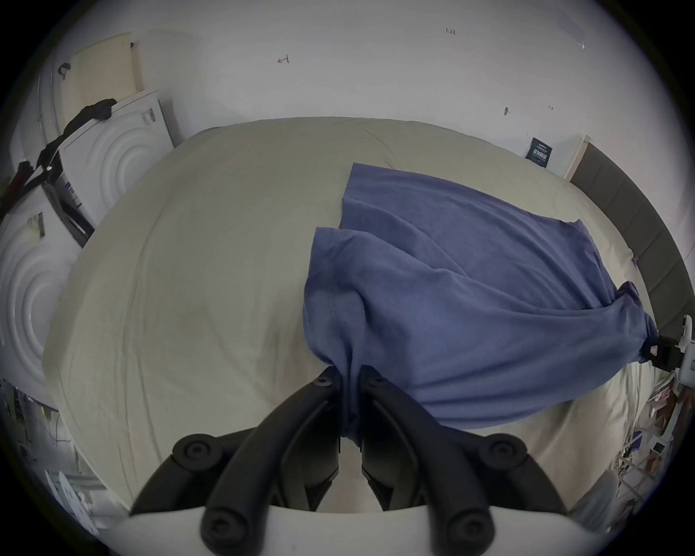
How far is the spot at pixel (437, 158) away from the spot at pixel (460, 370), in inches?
Just about 17.3 inches.
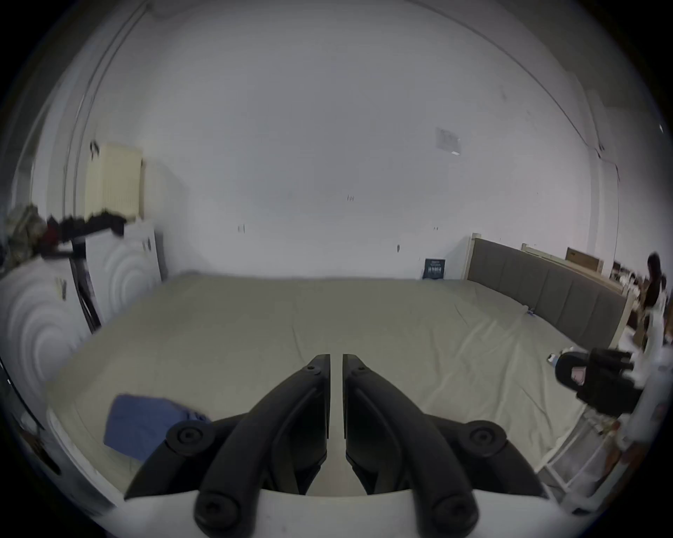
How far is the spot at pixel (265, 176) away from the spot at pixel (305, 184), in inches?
Just about 9.6 inches.
